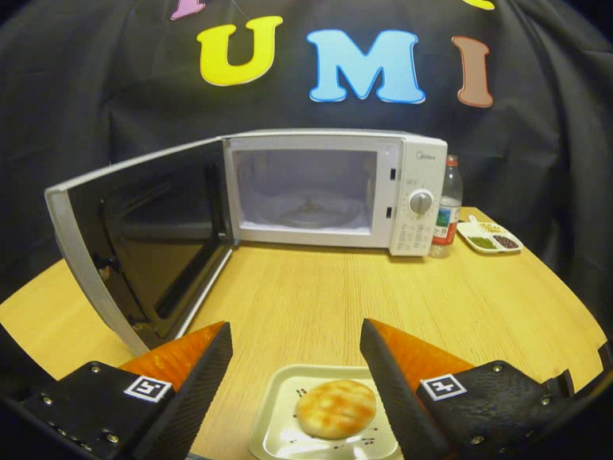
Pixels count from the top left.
nearer item, the red cap near x=452, y=161 vs the white divided dish near x=489, y=235: the red cap
farther from viewpoint the wooden table near x=308, y=293 vs the surface at x=383, y=227: the surface at x=383, y=227
point-to-point distance the red cap near x=452, y=161–the white divided dish near x=489, y=235: 0.245 m
shallower of the surface at x=367, y=197 and the surface at x=295, y=370: the surface at x=295, y=370
